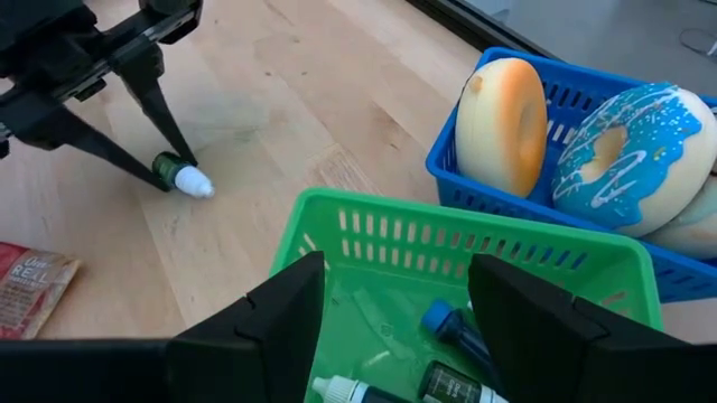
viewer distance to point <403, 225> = 17.3 centimeters
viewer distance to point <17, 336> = 19.2 centimeters
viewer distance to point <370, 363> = 18.0 centimeters
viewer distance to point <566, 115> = 23.2 centimeters
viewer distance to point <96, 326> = 20.1 centimeters
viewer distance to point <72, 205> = 24.8 centimeters
